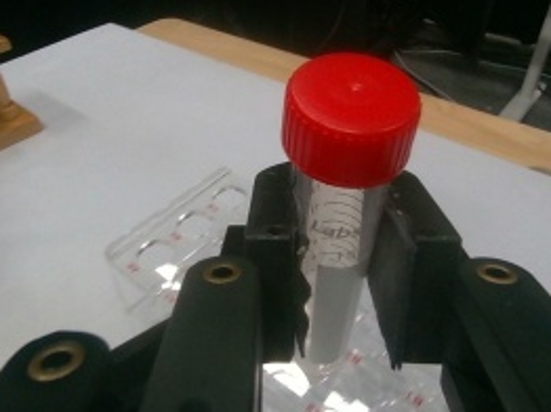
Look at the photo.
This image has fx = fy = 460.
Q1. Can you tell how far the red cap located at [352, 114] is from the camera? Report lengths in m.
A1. The camera is 0.056m from the red cap located at [352, 114].

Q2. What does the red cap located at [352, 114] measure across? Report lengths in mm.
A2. Looks like 17mm.

